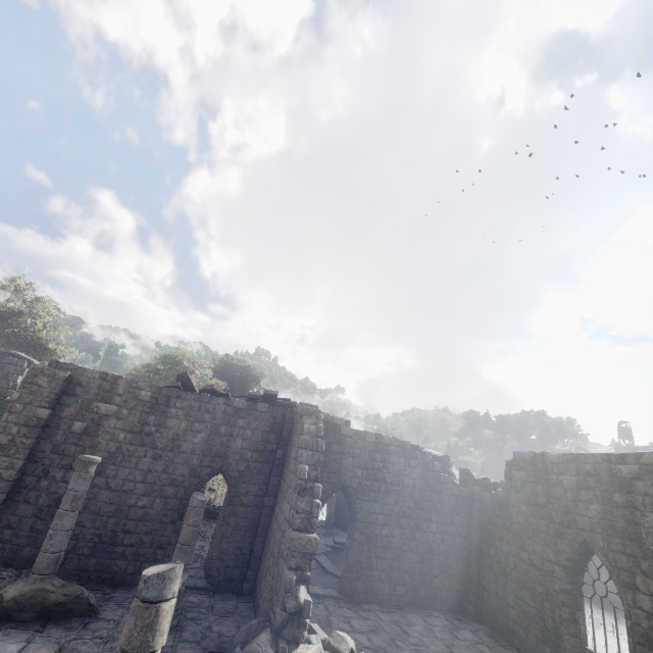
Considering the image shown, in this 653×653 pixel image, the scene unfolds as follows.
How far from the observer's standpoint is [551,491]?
12188 millimetres

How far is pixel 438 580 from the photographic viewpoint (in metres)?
14.2

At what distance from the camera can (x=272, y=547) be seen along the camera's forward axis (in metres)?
10.6

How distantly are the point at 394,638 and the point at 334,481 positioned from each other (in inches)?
211

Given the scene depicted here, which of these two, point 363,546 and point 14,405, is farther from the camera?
point 363,546

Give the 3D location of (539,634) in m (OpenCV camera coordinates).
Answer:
(7.38, 10.67, 11.32)

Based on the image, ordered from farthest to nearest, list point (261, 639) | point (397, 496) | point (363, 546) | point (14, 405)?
point (397, 496), point (363, 546), point (14, 405), point (261, 639)

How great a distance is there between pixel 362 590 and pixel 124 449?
1114 centimetres

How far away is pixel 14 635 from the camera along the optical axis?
7.80m

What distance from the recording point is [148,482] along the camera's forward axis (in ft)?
41.4

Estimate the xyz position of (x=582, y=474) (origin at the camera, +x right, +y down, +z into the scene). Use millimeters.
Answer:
(8831, 5129, 11281)

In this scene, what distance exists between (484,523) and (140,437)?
1543 centimetres

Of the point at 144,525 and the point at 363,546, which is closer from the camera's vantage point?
the point at 144,525

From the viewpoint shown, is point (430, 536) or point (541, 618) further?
point (430, 536)

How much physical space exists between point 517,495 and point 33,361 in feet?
84.0

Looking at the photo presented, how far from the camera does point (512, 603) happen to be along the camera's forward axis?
12492 mm

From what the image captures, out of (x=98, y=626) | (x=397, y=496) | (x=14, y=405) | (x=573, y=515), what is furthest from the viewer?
(x=397, y=496)

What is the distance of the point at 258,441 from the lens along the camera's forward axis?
46.4 feet

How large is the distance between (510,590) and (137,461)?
1540 cm

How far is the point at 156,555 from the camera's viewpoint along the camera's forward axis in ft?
39.2

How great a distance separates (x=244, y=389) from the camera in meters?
38.9

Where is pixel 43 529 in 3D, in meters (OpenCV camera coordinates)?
(-9.86, 7.05, 11.37)

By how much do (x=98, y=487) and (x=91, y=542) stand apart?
1.78 meters
